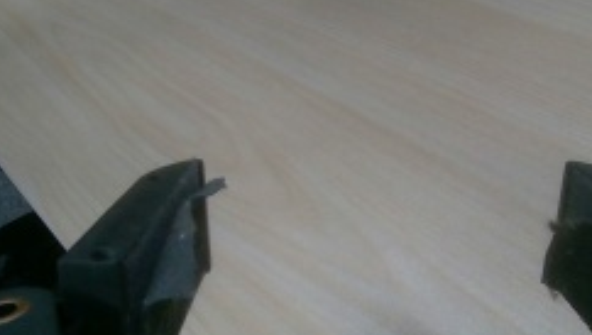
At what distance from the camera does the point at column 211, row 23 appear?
27.0 cm

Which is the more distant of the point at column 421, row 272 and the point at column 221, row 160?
the point at column 221, row 160

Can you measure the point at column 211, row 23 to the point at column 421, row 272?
17.3 cm

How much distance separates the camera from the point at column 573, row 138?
17.2 cm

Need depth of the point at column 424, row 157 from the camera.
18.3 cm

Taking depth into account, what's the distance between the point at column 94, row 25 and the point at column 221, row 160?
14.2 cm

